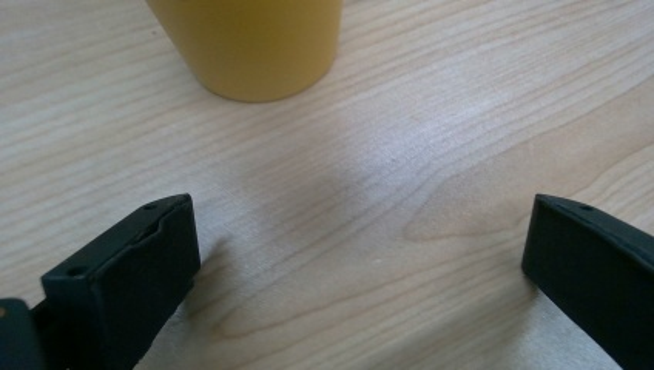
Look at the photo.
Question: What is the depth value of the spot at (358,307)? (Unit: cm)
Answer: 9.4 cm

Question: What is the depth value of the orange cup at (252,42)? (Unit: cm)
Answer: 9.8 cm

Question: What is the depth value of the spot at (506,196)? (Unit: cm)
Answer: 10.8 cm

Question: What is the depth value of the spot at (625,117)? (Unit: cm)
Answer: 12.2 cm

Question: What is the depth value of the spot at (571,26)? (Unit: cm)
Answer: 14.2 cm

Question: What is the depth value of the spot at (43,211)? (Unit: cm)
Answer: 10.7 cm

